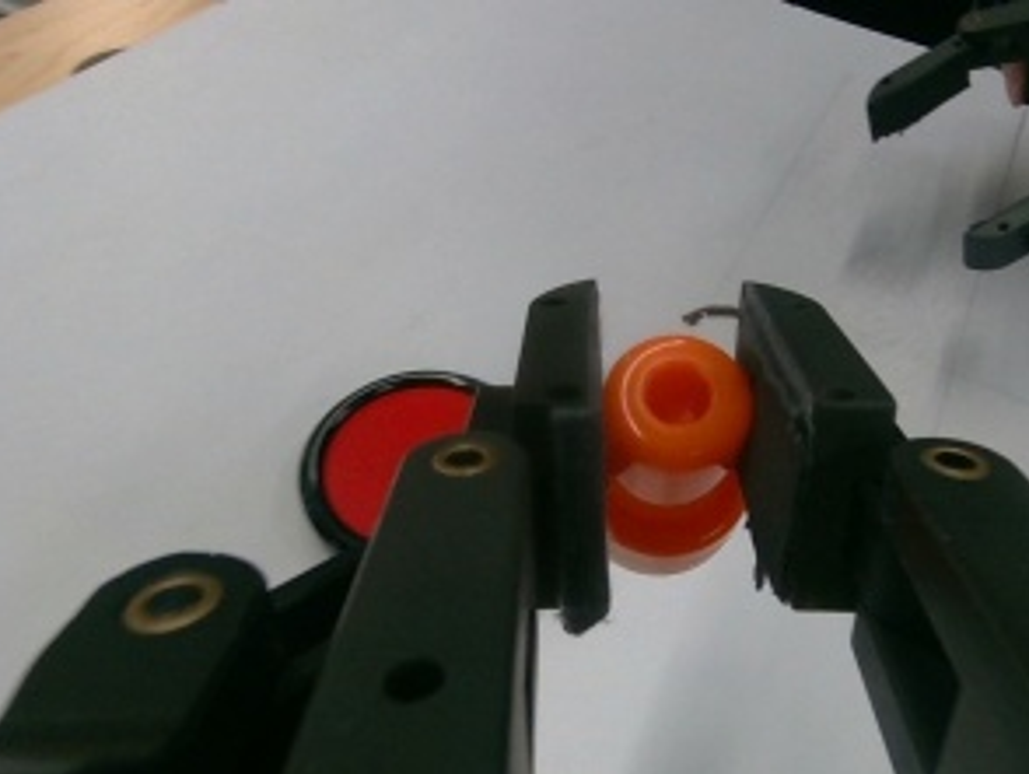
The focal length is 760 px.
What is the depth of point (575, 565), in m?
0.09
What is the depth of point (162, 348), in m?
0.25
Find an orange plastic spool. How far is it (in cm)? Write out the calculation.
Location: (680, 411)
Endpoints: (677, 337), (677, 569)
Apparent size = 569 − 337 = 232 px
True size ≈ 3.4 cm
Depth = focal length × true size / apparent size = 760 × 3.4 / 232 = 11.1 cm
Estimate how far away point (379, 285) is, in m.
0.28
